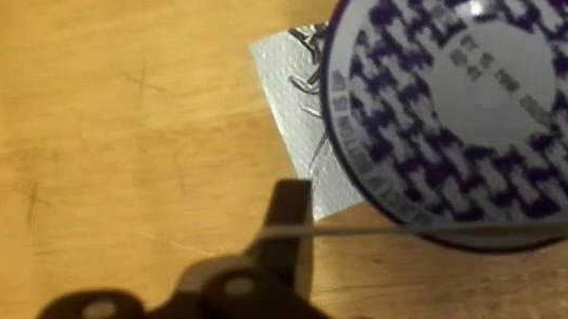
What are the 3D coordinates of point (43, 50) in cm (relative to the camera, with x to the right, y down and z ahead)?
(-9.2, -4.3, 31.3)

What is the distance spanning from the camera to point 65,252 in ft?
1.083

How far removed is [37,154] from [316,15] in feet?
0.411

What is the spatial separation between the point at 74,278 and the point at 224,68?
0.353 ft

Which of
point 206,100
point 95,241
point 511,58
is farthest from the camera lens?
point 95,241

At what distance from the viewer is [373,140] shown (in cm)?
14.8

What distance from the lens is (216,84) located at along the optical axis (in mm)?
300

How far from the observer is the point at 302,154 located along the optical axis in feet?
0.975

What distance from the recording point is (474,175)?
0.477 ft

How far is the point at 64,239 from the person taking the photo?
1.079 feet

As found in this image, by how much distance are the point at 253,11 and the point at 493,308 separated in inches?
5.67

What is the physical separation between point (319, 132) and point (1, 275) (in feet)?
0.480

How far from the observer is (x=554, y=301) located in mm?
288

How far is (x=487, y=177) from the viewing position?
145mm

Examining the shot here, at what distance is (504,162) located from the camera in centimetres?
14.3

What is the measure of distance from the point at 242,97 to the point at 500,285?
120mm

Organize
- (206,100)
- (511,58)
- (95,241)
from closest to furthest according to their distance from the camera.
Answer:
1. (511,58)
2. (206,100)
3. (95,241)

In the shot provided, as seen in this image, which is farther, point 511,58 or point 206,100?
point 206,100

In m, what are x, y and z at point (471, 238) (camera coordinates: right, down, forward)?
(0.036, 0.015, 0.148)

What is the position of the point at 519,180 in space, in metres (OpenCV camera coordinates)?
(0.044, 0.004, 0.144)

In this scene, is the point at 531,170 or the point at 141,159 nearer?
the point at 531,170

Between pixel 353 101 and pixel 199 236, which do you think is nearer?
pixel 353 101
